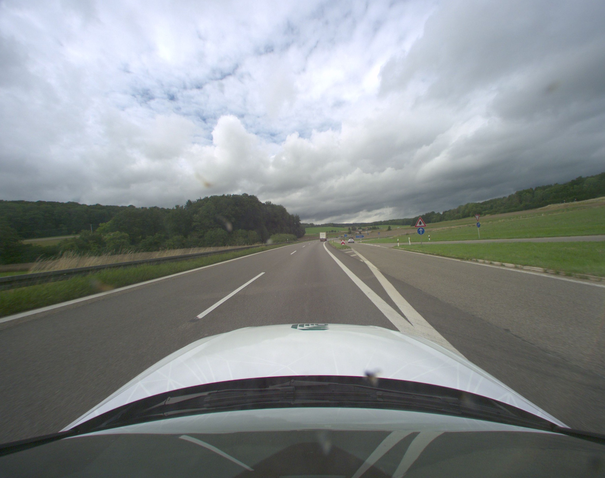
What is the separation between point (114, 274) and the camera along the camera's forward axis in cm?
744

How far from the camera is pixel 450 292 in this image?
6076 mm

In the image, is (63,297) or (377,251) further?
(377,251)

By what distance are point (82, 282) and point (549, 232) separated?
40.8m

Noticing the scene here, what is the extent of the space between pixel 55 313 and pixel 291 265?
9.47 meters

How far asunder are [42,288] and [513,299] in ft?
36.9

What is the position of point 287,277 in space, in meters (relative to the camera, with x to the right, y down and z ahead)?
(-0.75, 1.57, 8.95)

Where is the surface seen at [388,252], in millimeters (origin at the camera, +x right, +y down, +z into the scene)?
(7625, 1355, 21253)

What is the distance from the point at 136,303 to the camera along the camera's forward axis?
5594 millimetres

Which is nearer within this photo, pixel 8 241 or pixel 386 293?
pixel 386 293

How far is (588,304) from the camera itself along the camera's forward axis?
469cm

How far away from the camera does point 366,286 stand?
6975mm

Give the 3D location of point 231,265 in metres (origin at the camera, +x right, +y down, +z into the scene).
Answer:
(-4.55, 1.63, 13.65)

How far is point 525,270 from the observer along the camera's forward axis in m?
8.92

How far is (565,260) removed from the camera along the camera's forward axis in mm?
9229

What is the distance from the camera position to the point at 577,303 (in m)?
4.78

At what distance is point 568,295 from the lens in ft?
17.8

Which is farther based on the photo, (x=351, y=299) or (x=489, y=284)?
(x=489, y=284)

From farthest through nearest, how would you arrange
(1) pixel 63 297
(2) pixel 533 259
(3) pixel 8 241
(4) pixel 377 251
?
(3) pixel 8 241, (4) pixel 377 251, (2) pixel 533 259, (1) pixel 63 297

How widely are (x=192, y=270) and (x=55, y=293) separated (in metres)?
5.84

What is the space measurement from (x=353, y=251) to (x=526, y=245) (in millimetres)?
13553

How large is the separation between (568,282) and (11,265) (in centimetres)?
12866

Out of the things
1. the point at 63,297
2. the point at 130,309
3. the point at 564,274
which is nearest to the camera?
the point at 130,309
